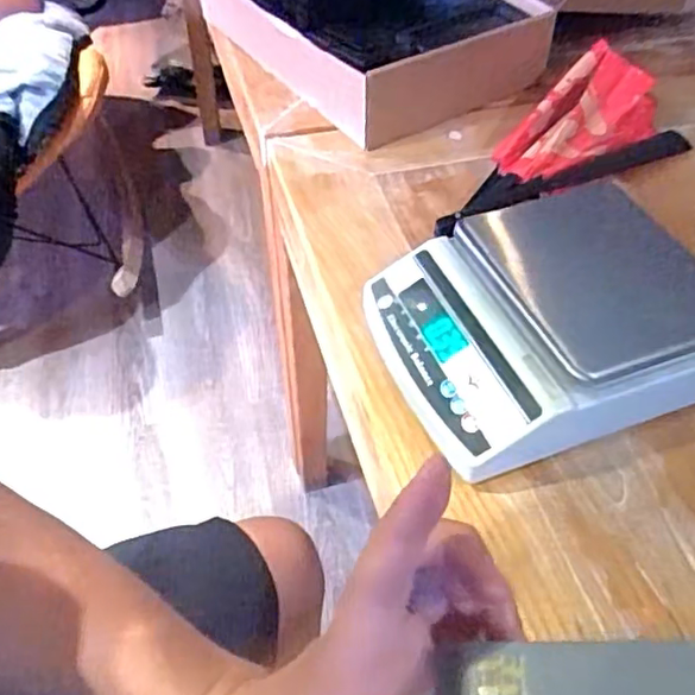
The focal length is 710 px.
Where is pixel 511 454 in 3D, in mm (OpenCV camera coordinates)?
(110, 71, 472)

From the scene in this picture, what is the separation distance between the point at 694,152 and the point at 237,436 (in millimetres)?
939

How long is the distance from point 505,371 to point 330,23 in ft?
1.982

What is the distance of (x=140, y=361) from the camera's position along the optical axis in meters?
1.519

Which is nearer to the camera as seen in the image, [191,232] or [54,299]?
[54,299]

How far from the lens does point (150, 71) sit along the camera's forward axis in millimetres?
2185

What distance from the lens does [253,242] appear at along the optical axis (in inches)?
67.95

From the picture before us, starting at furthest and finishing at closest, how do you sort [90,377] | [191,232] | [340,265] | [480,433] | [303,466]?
[191,232]
[90,377]
[303,466]
[340,265]
[480,433]

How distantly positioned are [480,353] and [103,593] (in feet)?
0.966

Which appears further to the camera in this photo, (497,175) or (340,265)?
(497,175)

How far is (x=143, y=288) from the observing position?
164.1 centimetres

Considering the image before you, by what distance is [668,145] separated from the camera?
748 mm

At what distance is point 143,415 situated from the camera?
1.433 meters

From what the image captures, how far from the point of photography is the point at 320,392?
1.408 metres

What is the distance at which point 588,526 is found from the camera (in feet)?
1.545

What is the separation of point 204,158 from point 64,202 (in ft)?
1.742

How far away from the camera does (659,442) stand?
0.510 meters

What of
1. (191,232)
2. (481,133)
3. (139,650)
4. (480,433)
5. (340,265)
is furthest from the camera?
(191,232)

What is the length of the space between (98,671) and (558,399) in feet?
1.023

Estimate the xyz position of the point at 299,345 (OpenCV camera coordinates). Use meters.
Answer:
(-0.093, -0.004, 1.424)

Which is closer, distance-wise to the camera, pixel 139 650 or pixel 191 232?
pixel 139 650

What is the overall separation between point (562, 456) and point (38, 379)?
1239 millimetres

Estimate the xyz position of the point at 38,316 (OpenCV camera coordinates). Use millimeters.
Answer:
(-666, -66, 1574)
